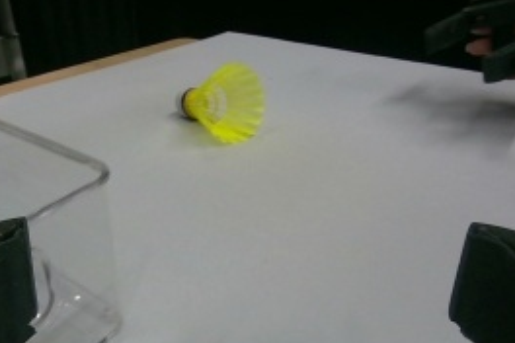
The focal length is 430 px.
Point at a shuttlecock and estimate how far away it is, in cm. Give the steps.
Location: (225, 104)
Endpoints: (205, 126), (256, 75)
Size in the image = √((256 - 205)² + (126 - 75)²) = 72 px
Actual size ≈ 5.9 cm
Distance = focal length · actual size / size in the image = 430 · 5.9 / 72 = 35.2 cm
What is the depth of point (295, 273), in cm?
22.5
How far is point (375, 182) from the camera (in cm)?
30.6
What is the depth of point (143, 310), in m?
0.201
